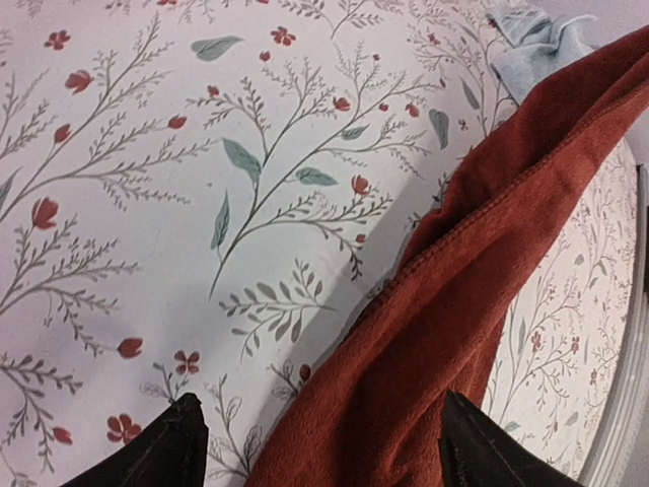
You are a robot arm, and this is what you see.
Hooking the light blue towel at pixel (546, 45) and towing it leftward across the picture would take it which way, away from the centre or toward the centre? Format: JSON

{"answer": "toward the centre"}

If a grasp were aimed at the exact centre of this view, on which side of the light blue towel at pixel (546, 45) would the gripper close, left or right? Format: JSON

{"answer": "left"}

